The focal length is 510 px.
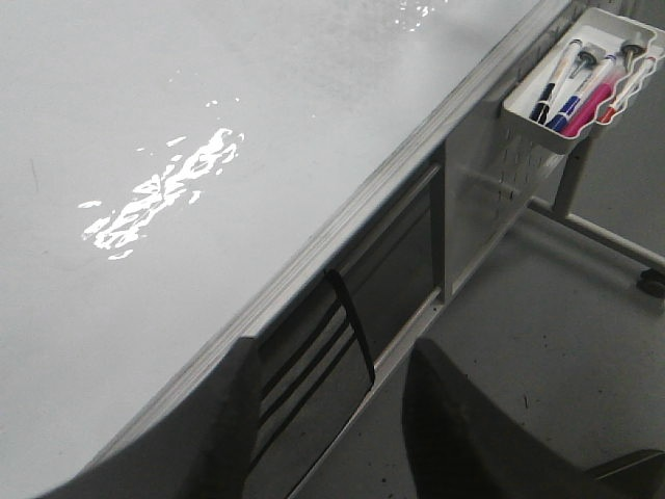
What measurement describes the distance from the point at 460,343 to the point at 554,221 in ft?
1.30

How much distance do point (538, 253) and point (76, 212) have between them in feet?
3.76

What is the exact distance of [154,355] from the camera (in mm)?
276

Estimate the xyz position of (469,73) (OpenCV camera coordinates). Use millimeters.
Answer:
(100, -114, 377)

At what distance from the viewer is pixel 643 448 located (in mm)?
957

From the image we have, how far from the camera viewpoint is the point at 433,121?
36.1 cm

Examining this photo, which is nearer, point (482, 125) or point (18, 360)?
point (18, 360)

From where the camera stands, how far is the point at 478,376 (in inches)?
42.62

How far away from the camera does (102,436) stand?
0.867 feet

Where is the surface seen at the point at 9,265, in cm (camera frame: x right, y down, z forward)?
(-15.2, 1.7, 24.3)

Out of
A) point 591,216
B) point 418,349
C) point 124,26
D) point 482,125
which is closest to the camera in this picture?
point 418,349

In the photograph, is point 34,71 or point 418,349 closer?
point 418,349

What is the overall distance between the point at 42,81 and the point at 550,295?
1129 mm

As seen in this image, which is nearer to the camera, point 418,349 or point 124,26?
point 418,349

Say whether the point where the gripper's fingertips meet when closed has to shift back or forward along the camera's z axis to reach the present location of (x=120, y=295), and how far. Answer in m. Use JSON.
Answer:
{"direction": "forward", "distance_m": 0.150}

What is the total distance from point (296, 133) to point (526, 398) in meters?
0.93

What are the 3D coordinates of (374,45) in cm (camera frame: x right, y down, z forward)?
(2.7, -12.1, 33.9)

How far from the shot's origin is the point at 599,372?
1.05 metres

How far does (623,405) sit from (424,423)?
3.629 ft

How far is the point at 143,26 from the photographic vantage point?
26.9 centimetres

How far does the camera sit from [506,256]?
4.025 ft

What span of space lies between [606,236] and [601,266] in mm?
76

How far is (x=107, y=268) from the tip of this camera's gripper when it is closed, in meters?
0.19

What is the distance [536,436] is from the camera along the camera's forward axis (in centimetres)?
100.2

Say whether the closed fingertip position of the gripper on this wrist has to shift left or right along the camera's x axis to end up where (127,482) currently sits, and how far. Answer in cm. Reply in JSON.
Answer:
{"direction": "left", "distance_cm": 2.4}

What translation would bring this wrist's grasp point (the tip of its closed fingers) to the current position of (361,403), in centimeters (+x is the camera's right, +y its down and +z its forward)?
(3.7, 19.6, 55.6)

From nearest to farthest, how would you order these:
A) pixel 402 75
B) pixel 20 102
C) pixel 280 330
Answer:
pixel 20 102
pixel 402 75
pixel 280 330
